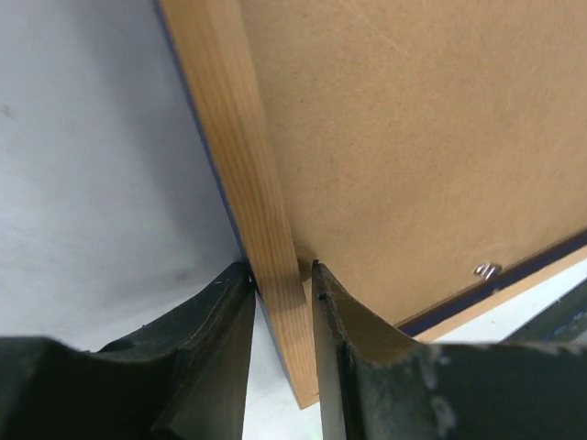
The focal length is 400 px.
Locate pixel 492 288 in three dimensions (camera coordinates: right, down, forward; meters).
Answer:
(0.125, 0.043, 0.247)

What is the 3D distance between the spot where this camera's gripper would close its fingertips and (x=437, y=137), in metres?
0.077

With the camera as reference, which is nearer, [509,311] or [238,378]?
[238,378]

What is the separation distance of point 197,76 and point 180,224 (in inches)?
1.95

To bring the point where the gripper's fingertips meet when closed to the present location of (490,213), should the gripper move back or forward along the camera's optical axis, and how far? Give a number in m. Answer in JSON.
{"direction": "forward", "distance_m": 0.049}

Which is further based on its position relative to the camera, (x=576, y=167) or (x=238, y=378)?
(x=576, y=167)

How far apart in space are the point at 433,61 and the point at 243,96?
66mm

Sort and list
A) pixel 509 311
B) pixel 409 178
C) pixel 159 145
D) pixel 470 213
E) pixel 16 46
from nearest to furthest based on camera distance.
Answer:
pixel 16 46, pixel 159 145, pixel 409 178, pixel 470 213, pixel 509 311

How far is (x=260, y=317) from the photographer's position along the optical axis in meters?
0.173

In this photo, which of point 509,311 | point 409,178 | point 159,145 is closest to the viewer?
point 159,145

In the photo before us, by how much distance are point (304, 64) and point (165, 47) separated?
36mm

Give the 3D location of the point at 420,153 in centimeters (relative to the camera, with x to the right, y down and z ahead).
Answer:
(4.9, -2.5, 15.1)

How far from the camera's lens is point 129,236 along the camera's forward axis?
0.121 metres

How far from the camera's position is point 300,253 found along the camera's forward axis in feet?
0.505

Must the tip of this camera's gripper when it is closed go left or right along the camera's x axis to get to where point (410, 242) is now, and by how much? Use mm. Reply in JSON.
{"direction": "right", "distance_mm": 59}

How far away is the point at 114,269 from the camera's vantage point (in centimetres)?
12.5

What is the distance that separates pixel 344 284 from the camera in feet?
0.594

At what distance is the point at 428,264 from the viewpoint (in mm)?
202

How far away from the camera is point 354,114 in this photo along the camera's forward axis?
127 mm

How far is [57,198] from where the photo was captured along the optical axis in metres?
0.105

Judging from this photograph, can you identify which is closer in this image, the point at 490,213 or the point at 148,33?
the point at 148,33

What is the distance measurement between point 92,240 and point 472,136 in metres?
0.143

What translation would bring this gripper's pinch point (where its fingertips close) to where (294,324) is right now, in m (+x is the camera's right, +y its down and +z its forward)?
(0.005, 0.026, 0.019)

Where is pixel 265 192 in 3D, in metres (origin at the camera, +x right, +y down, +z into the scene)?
(-0.009, -0.009, 0.123)

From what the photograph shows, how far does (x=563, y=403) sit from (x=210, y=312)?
7.6 cm

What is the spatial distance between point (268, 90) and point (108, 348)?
0.075 m

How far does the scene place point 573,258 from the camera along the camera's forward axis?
0.270 meters
